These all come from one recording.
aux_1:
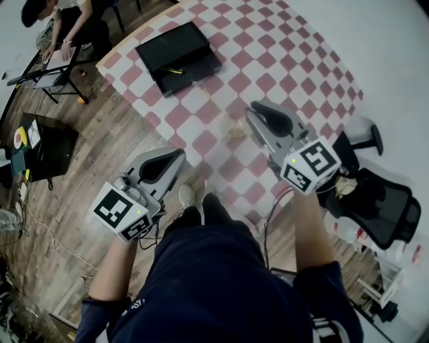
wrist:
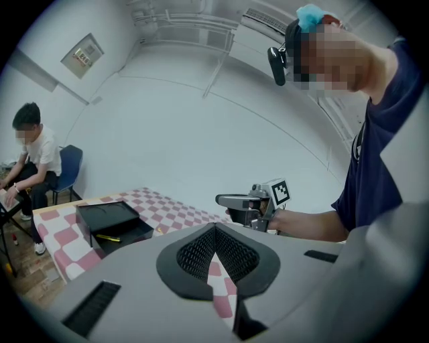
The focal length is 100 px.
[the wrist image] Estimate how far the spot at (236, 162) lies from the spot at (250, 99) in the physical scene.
0.923 m
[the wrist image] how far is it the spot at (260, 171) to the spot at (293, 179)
0.578 m
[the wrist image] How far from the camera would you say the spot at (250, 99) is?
1.175 m
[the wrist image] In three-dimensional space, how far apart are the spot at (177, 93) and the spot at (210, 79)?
0.490 m
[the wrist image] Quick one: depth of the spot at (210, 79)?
1.089 m
